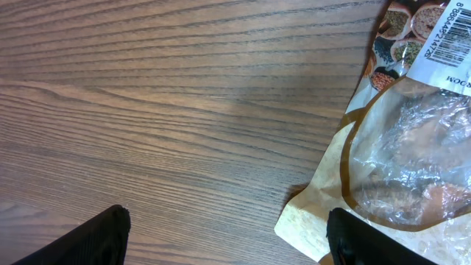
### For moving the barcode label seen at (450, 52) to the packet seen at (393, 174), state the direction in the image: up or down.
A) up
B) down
B) down

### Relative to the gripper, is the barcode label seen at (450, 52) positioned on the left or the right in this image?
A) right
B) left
A) right

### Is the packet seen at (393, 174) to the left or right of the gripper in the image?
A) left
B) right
B) right

